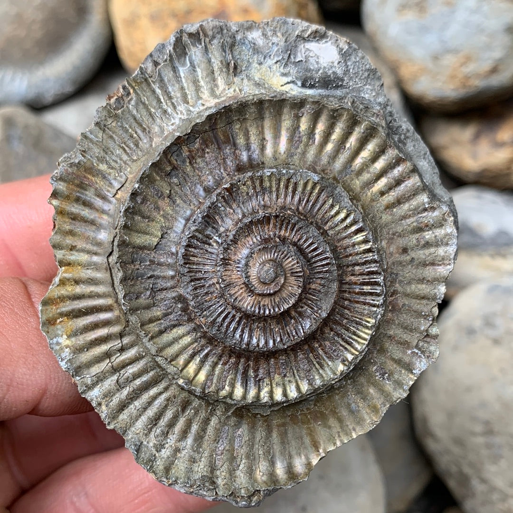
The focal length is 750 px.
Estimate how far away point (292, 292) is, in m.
0.109
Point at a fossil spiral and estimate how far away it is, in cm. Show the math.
Location: (246, 255)
Edges: (213, 496), (282, 18)
Apparent span = √((282 - 213)² + (496 - 18)²) = 483 px
Actual span ≈ 7.3 cm
Distance = focal length · actual span / apparent span = 750 · 7.3 / 483 = 11.3 cm
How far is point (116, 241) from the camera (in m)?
0.111
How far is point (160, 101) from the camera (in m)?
0.114
